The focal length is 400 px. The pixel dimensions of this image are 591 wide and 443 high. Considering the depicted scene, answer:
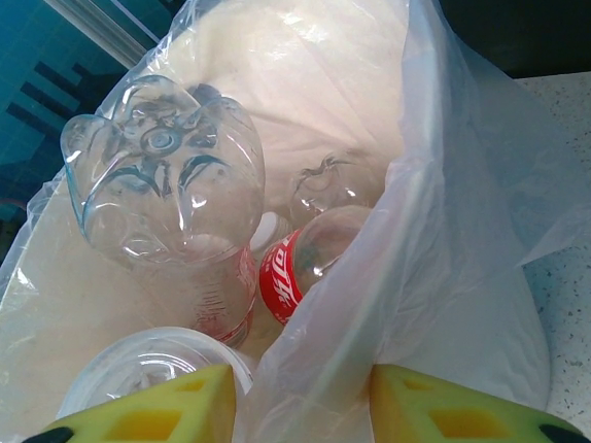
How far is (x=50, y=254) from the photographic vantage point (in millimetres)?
253

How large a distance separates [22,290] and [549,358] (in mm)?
374

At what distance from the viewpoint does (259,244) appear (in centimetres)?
31.0

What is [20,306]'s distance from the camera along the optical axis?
0.763 ft

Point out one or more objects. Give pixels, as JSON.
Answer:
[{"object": "red label", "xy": [277, 277]}]

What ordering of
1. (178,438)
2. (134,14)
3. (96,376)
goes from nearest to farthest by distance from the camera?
(178,438) → (96,376) → (134,14)

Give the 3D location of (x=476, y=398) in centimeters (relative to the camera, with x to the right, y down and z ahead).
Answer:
(3.2, 3.2, 7.0)

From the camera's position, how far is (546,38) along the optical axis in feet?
1.309

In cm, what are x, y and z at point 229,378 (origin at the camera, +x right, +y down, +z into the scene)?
(-1.4, 3.3, 8.3)

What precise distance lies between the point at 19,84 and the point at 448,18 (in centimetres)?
67.2

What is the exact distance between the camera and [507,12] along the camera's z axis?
394mm

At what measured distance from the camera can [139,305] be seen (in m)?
0.268

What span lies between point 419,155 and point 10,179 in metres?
0.788

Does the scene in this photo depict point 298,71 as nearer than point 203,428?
No

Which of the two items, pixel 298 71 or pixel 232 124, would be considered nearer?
pixel 298 71

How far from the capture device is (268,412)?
0.265 feet

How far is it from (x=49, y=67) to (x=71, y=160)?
1.860ft

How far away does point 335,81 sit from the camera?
247mm
